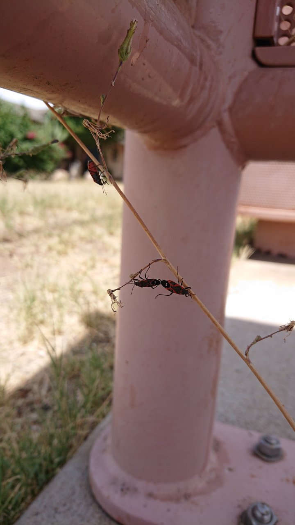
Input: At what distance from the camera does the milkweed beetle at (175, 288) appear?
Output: That's 217 mm.
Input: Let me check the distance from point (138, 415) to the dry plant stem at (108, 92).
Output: About 276 mm.
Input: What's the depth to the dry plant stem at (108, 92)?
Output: Around 207 mm.
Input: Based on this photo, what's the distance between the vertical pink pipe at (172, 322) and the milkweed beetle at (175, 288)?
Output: Estimated: 161 mm.
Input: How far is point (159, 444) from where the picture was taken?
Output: Roughly 412 mm from the viewpoint.
